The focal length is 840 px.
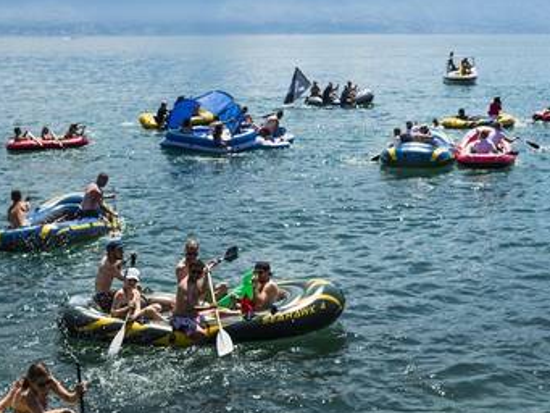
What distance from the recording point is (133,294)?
55.5 feet

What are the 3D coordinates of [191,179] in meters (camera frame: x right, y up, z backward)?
(-3.46, 1.10, -34.33)

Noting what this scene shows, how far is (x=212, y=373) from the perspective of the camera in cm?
1577

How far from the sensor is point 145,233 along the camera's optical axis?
25.9 meters

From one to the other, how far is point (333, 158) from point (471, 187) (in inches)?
339

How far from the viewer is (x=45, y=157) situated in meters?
39.5

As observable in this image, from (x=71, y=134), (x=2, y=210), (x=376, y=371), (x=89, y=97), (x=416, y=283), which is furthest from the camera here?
(x=89, y=97)

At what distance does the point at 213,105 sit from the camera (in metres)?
42.7

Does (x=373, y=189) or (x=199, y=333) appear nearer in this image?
(x=199, y=333)

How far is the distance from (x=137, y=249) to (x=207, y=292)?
752 cm

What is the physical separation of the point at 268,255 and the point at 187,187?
33.3 ft

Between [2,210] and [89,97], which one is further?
[89,97]

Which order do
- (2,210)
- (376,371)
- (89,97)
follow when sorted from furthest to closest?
1. (89,97)
2. (2,210)
3. (376,371)

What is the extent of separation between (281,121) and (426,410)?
39.8 metres

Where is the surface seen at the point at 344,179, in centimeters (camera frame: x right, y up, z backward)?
(283, 110, -3430)

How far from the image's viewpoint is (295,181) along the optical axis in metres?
34.0

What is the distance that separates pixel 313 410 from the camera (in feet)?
47.6

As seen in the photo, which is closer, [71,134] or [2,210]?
[2,210]

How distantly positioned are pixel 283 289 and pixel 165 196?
14.0 meters

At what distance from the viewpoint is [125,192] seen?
104 ft

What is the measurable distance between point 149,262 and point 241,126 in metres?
19.9

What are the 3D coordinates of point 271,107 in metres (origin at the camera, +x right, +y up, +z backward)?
(-0.27, 7.96, -66.81)

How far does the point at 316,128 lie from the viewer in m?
50.2
